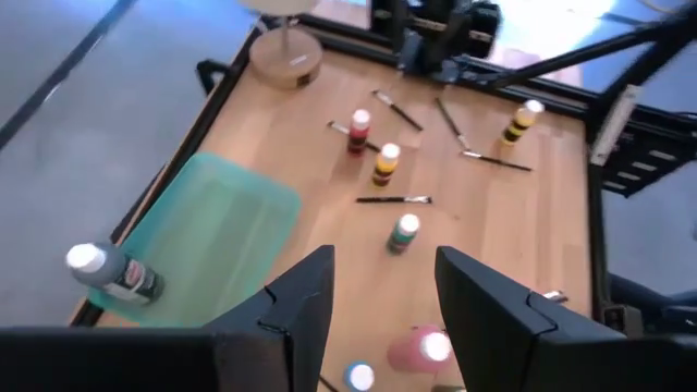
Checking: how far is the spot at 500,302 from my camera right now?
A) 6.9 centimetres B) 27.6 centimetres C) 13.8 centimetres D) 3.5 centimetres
A
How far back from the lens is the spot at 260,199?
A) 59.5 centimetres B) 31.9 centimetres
A
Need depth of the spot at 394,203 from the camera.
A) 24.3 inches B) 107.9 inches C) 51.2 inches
A
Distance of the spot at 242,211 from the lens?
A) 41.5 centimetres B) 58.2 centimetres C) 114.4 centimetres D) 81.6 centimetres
B
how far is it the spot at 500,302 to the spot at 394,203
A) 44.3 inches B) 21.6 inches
B
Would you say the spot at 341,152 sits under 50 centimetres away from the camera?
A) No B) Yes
A
